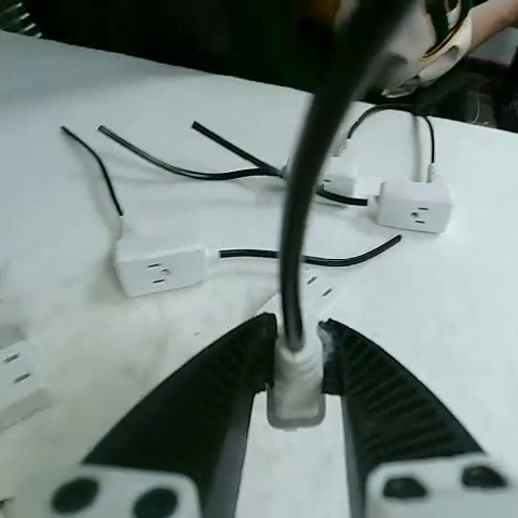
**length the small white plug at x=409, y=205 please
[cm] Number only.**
4.9

